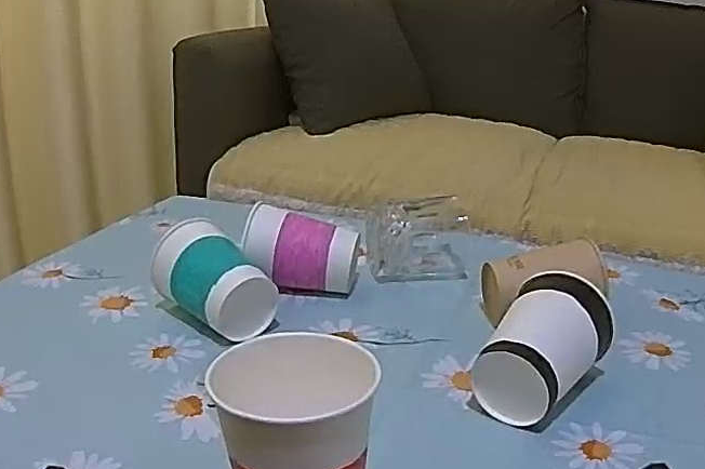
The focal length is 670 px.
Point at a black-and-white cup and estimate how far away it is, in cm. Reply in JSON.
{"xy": [559, 327], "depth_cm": 39.3}
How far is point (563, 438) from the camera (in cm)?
38.3
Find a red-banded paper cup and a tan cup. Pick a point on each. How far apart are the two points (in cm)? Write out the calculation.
Red-banded paper cup: at (294, 396), depth: about 28.5 cm
Tan cup: at (499, 279), depth: about 49.3 cm
Offset in the image plane: about 14.7 cm
Depth offset = 49.3 - 28.5 = 20.8 cm
Distance = sqrt(offset in the image plane^2 + depth offset^2) = sqrt(14.7^2 + 20.8^2) = 25.5 cm
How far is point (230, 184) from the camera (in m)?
1.141
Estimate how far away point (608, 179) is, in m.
1.041
